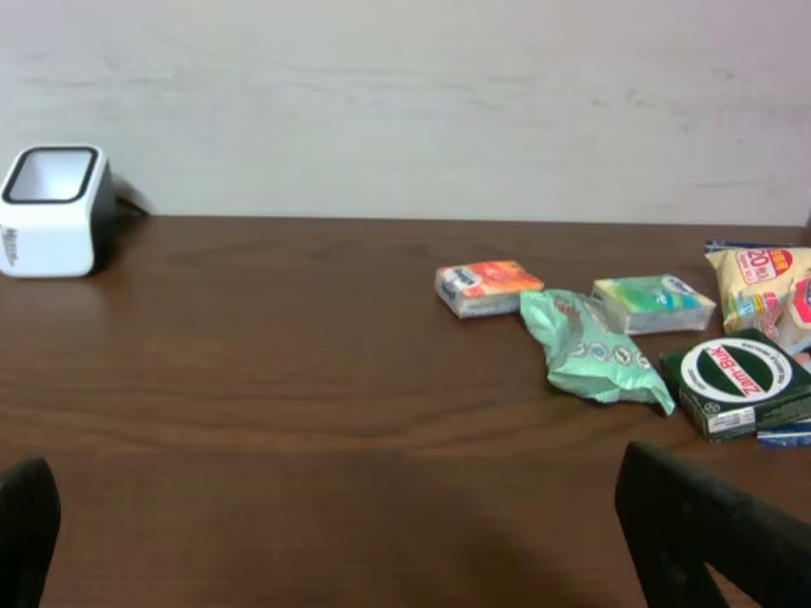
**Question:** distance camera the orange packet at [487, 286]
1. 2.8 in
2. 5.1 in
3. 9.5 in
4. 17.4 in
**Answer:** 4.

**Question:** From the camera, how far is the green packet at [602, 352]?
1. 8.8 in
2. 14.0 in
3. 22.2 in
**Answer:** 2.

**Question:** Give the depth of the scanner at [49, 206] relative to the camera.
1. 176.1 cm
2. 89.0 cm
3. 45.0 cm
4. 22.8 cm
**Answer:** 3.

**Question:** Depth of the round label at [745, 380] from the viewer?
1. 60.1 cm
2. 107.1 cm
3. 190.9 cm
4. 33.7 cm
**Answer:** 4.

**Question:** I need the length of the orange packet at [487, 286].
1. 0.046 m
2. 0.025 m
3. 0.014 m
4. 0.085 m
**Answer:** 4.

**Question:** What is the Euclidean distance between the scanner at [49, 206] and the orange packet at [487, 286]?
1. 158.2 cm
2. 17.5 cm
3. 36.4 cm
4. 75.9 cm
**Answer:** 3.

